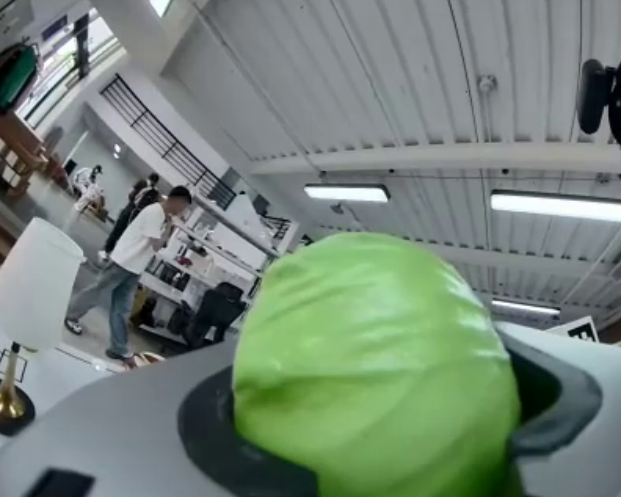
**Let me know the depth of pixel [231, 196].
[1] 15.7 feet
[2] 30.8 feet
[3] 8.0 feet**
2

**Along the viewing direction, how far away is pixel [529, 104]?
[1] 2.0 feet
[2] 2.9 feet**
2

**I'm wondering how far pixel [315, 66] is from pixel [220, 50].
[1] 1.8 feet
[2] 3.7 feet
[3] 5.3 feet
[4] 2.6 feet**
2

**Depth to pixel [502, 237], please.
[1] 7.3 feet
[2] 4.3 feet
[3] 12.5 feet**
1

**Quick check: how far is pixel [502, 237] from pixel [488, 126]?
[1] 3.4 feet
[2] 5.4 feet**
2

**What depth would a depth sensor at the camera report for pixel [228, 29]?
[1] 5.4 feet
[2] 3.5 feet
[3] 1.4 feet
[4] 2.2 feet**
1

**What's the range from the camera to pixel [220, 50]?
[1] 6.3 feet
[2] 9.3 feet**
1

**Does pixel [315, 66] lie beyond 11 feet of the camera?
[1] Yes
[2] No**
2

